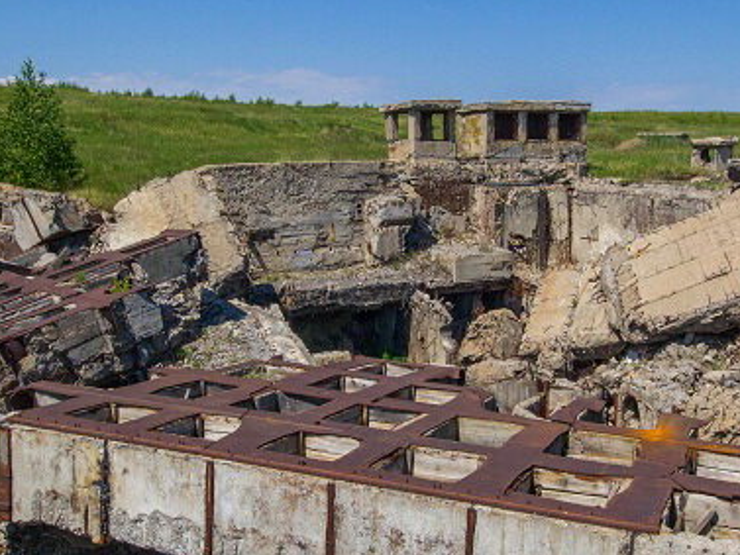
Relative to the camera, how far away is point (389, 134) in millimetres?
14919

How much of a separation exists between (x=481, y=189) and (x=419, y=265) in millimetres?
1754

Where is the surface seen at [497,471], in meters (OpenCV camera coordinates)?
(0.55, 0.83, 3.64)

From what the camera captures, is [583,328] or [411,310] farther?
[411,310]

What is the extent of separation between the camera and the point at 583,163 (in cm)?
1394

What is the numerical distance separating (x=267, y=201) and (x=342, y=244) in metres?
1.14

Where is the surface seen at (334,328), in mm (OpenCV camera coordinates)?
(-407, 631, 10727)

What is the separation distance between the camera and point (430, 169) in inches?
494

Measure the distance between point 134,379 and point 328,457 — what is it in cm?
237

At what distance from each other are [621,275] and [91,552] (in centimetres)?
557

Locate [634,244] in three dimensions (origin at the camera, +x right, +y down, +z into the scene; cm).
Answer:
(263, -33, 850)

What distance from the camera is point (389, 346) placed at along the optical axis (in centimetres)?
1080

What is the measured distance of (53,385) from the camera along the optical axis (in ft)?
17.1

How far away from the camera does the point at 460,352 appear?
35.2 ft

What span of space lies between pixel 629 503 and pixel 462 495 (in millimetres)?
673

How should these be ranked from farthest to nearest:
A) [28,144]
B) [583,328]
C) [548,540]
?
1. [28,144]
2. [583,328]
3. [548,540]

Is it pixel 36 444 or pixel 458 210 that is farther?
pixel 458 210

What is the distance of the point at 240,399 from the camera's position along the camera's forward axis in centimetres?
498

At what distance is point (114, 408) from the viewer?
192 inches

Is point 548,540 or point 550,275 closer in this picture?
point 548,540

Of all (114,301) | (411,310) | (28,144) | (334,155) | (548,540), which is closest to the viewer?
(548,540)

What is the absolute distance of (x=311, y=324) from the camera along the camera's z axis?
1061cm

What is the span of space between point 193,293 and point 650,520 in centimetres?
480
